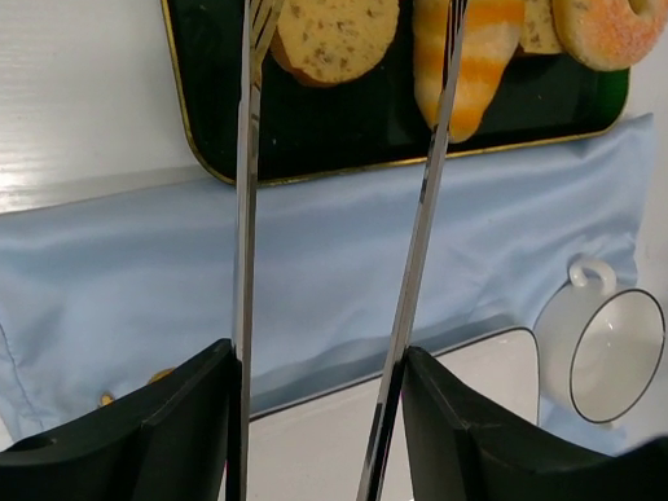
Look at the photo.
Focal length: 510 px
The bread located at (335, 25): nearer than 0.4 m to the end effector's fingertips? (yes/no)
Yes.
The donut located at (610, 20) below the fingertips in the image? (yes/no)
No.
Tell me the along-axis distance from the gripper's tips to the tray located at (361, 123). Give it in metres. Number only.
0.182
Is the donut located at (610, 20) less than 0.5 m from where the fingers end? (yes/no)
Yes.
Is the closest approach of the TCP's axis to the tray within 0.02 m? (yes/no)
No.
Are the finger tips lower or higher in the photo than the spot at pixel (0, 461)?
Higher.
